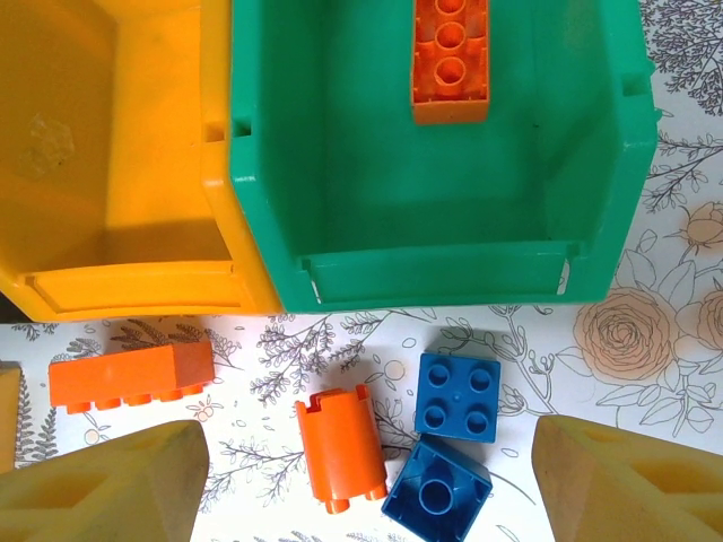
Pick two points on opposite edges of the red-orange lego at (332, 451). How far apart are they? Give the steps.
True size ≈ 3.1 cm
Endpoints: (305, 457), (380, 442)
Size in pixels = √((380 - 305)² + (457 - 442)²) = 76 px
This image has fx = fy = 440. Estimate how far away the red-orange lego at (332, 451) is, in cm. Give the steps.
Distance from the camera = focal length × true size / size in pixels = 440 × 3.1 / 76 = 17.9 cm
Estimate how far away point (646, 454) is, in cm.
7.2
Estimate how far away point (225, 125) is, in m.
0.139
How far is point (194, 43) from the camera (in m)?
0.234
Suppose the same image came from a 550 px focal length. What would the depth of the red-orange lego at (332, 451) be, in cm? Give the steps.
Distance from the camera = focal length × true size / size in pixels = 550 × 3.1 / 76 = 22.4 cm
